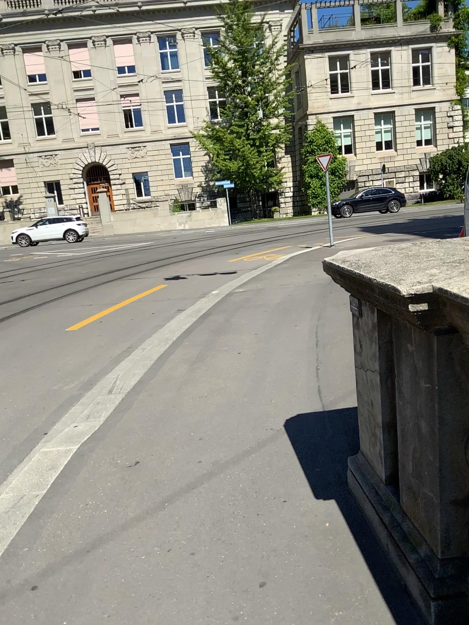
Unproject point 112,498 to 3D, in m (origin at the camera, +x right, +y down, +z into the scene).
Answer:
(-0.59, 0.91, 2.51)

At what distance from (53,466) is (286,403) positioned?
1524 millimetres

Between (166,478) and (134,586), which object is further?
(166,478)

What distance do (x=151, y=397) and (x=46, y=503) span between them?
135 centimetres

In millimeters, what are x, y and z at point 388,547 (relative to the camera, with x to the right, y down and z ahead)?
(539, 834, 1835)

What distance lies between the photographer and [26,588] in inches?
77.7

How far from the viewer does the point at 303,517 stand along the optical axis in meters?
2.19

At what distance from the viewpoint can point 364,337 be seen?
195cm

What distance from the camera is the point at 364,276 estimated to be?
1.63 m

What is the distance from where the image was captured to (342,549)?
6.47 ft

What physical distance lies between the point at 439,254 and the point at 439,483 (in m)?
0.72

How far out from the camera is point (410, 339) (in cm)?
155

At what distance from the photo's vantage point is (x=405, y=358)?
1.61 meters

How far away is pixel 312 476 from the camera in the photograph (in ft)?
8.20

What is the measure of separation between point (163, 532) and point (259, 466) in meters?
0.62

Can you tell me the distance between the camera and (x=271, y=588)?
183 centimetres

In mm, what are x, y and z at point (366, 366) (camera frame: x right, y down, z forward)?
(491, 208, 1951)

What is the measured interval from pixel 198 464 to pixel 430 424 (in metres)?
1.53

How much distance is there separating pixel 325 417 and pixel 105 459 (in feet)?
4.28
